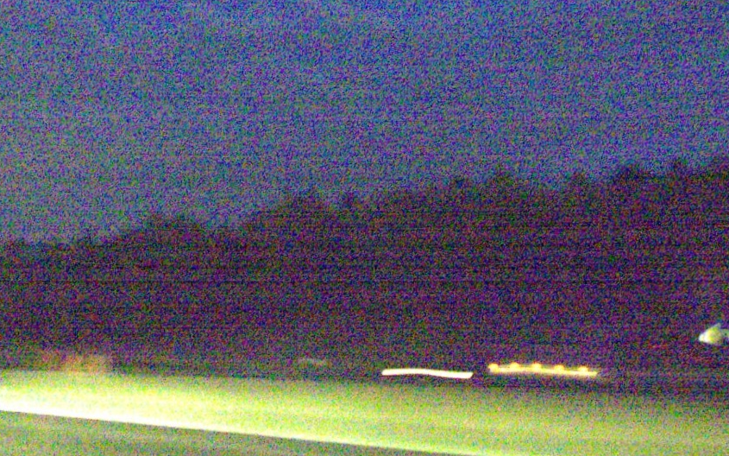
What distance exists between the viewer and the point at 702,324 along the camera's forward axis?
33.6 m

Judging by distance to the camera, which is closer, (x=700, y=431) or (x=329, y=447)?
(x=700, y=431)

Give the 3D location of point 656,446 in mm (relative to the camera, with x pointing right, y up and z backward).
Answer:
(3064, -2244, -9049)

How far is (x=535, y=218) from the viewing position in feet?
142

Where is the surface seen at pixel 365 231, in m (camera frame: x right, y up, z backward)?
(0.00, -0.22, -46.33)

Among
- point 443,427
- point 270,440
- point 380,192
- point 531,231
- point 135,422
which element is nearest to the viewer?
point 443,427

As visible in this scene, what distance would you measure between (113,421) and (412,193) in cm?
3408

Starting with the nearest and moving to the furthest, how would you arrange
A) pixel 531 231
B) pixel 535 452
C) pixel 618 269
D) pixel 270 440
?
pixel 535 452
pixel 270 440
pixel 618 269
pixel 531 231

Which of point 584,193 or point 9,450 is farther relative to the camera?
point 584,193

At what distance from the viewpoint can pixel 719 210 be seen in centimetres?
3532

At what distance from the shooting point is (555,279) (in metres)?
38.0

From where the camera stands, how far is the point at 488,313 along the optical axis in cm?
4039

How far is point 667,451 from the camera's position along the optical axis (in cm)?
894

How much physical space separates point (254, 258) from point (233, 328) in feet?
14.1

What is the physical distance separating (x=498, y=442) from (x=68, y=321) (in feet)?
175

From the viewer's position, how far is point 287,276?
49903mm

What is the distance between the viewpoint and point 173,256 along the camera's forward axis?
60411 mm

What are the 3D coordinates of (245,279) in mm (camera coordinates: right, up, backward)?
(-7426, -3107, -53335)

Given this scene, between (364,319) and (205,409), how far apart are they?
32.0 m

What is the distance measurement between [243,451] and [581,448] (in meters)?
4.22

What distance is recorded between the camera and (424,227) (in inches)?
1749

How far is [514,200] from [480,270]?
4.41 m

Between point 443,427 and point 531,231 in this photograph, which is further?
point 531,231
